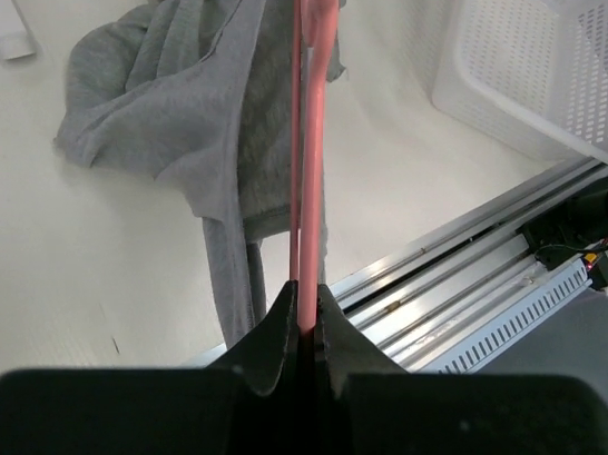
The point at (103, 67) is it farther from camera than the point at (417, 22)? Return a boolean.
False

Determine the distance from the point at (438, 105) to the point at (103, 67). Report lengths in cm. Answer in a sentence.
distance from the point at (438, 105) to the point at (103, 67) is roughly 38.8 cm

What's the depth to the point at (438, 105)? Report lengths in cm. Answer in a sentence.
The point at (438, 105) lies at roughly 55.1 cm from the camera.

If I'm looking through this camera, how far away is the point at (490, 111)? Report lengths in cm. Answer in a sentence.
The point at (490, 111) has a depth from the camera of 50.3 cm.

